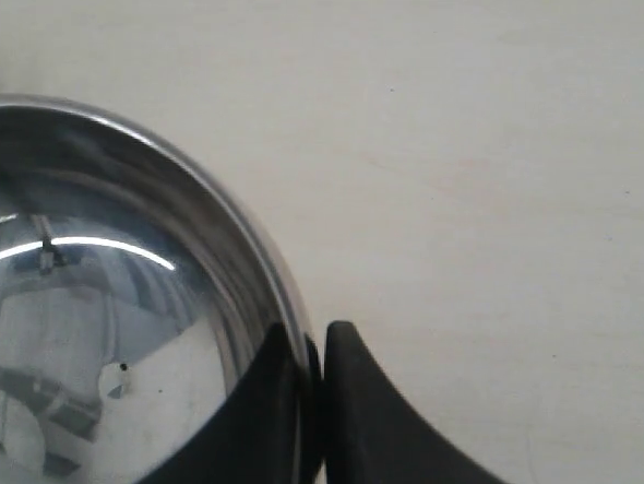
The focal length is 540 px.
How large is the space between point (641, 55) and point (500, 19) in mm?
57

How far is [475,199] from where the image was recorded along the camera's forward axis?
0.728 ft

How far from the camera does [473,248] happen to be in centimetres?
22.0

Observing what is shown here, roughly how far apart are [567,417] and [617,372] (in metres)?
0.025

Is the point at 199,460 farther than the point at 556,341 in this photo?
No

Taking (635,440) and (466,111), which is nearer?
(635,440)

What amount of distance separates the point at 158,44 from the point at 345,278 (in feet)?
0.496

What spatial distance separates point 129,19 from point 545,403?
0.855ft

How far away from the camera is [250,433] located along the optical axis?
7.6 centimetres

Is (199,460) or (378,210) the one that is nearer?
(199,460)

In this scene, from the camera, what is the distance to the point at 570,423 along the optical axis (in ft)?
0.669

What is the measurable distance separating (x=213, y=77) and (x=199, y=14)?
3.5 cm

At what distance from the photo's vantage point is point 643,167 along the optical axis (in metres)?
0.210

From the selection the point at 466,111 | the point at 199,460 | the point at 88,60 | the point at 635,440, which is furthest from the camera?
the point at 88,60

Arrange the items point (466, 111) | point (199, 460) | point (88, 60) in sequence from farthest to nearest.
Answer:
point (88, 60) → point (466, 111) → point (199, 460)

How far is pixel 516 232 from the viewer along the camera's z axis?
0.711ft

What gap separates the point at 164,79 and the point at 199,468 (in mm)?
232

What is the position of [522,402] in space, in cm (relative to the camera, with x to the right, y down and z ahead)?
(7.5, 6.0, 20.8)

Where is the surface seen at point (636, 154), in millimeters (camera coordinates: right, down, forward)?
(122, -34, 211)

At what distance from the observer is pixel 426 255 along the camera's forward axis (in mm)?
223

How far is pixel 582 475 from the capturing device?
20.1 cm

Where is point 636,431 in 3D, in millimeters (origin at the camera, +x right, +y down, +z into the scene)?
(113, 67, 199)

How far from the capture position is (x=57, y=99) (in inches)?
10.60
